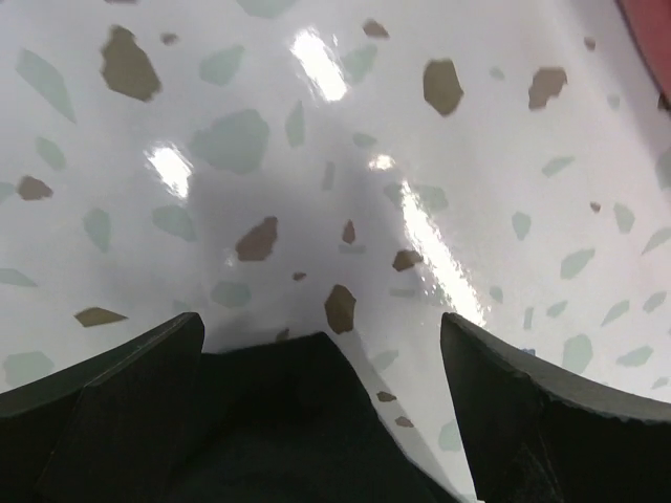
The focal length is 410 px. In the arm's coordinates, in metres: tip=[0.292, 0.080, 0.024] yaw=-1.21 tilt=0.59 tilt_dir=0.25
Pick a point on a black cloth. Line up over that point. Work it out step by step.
Black cloth: at (283, 429)
Where the gripper would land: (318, 306)
Error right in the picture ≈ -0.016 m
Error up in the picture ≈ -0.057 m
Picture right, in the arm's axes = (cos(yaw), sin(yaw)) = (cos(-1.21), sin(-1.21)) = (0.353, -0.936)
Picture up, in the arm's axes = (-sin(yaw), cos(yaw)) = (0.936, 0.353)
Move = error right · picture right + error up · picture up = -0.016 · (0.353, -0.936) + (-0.057) · (0.936, 0.353) = (-0.059, -0.005) m
New position = tip + move = (0.292, 0.080) + (-0.059, -0.005) = (0.233, 0.075) m
Distance to move = √((-0.059)² + (-0.005)²) = 0.059 m
Lined up before moving (within 0.02 m)? 0.059 ≥ 0.02, so no
